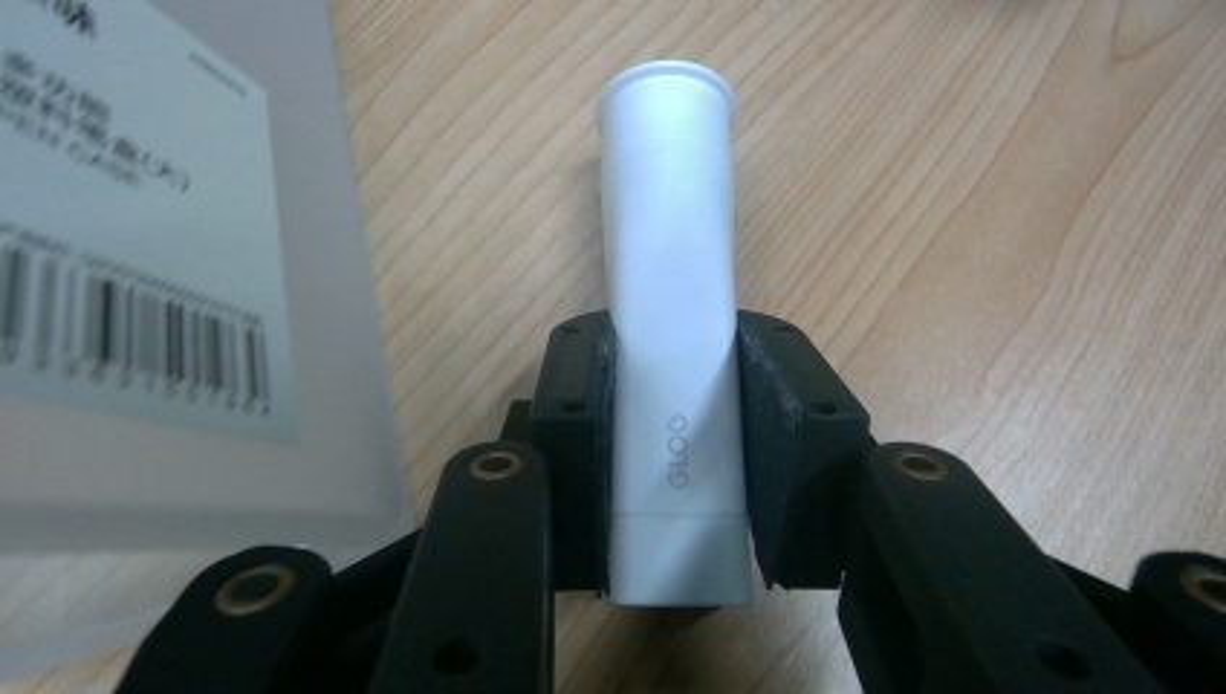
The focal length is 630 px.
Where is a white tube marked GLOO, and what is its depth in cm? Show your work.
Pixel: (672, 331)
Edge pixels: (669, 61), (680, 605)
Span in the image = √((680 − 669)² + (605 − 61)²) = 544 px
Physical span ≈ 8.0 cm
Depth = focal length × physical span / span in the image = 630 × 8.0 / 544 = 9.3 cm
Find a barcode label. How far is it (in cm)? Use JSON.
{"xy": [137, 261], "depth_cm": 5.9}
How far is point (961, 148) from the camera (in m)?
0.132
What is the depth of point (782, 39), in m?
0.145
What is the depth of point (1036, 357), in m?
0.114
